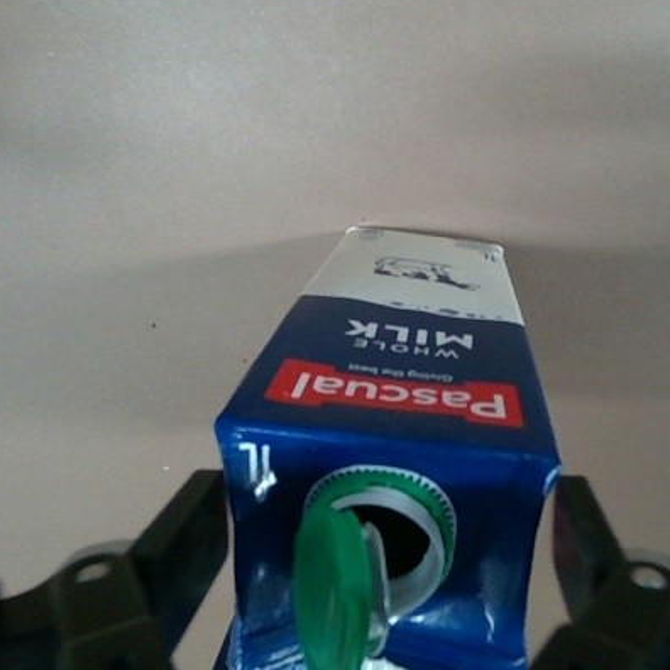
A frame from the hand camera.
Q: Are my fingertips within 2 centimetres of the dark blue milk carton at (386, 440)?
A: No.
